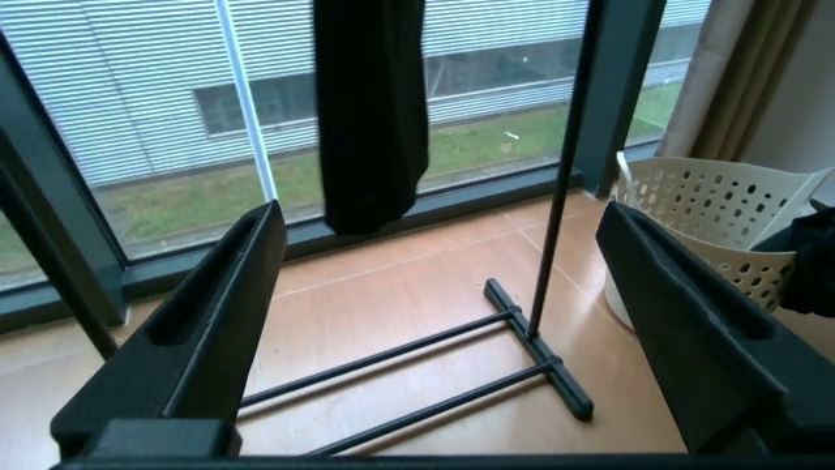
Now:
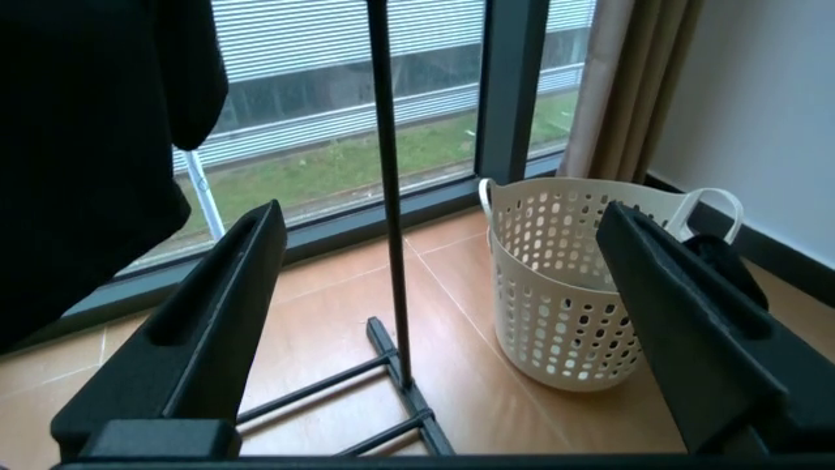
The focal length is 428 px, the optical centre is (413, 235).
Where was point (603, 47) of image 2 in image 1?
[717, 39]
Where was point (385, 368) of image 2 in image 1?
[507, 322]
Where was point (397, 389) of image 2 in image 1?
[521, 340]
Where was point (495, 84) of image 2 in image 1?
[598, 74]
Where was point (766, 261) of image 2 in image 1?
out of view
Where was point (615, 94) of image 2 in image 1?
[721, 84]
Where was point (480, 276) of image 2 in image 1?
[582, 251]
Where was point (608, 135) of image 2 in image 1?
[711, 124]
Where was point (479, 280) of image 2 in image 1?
[582, 255]
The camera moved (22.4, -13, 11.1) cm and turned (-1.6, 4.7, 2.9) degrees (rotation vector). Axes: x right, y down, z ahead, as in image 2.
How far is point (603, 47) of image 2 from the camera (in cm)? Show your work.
Match in image 1: (717, 39)
Lens distortion: small
Without the rotation = (717, 39) rotated by (1.6, -4.7, -2.9) degrees = (661, 21)
Shift in x = 661 − 603 = 58 px
Pixels from centre = 661 − 413 = 248 px
Depth = (focal length × move right − pixels from centre × move ahead) ÷ shift = (428 × 22.4 − 248 × 11.1) ÷ 58 = (9587.2 − 2752.8) ÷ 58 = 6834.4 ÷ 58 = 117.8 cm
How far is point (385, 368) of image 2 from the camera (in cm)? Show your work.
Match in image 1: (507, 322)
Lens distortion: small
Without the rotation = (507, 322) rotated by (1.6, -4.7, -2.9) degrees = (474, 305)
Shift in x = 474 − 385 = 89 px
Pixels from centre = 474 − 413 = 61 px
Depth = (focal length × move right − pixels from centre × move ahead) ÷ shift = (428 × 22.4 − 61 × 11.1) ÷ 89 = (9587.2 − 677.1) ÷ 89 = 8910.1 ÷ 89 = 100.1 cm
